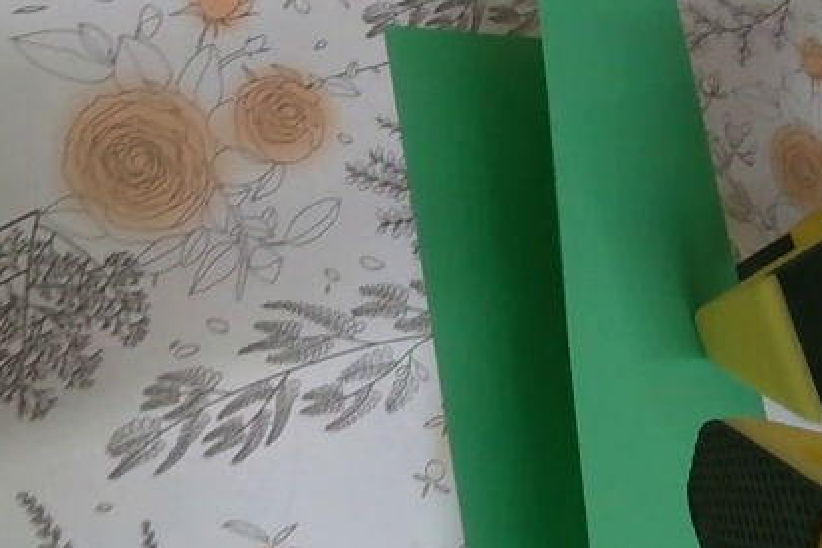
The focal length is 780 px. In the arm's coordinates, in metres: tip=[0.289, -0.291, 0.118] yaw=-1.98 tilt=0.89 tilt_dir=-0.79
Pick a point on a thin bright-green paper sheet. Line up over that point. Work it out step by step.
Thin bright-green paper sheet: at (570, 213)
Going straight down, the gripper lands at: (155, 459)
Gap right in the image: about 0.099 m
Gap up in the image: about 0.060 m
Image right, in the arm's axes = (cos(yaw), sin(yaw)) = (cos(-1.98), sin(-1.98)) = (-0.398, -0.917)
Image up, in the arm's axes = (-sin(yaw), cos(yaw)) = (0.917, -0.398)
Move = gap right * image right + gap up * image up = 0.099 * (-0.398, -0.917) + 0.060 * (0.917, -0.398) = (0.016, -0.115) m
Goal = tip + move = (0.289, -0.291) + (0.016, -0.115) = (0.305, -0.406) m
Length of the move = sqrt(0.016^2 + (-0.115)^2) = 0.116 m
Already lined up (within 0.02 m)? 0.116 >= 0.02, so no
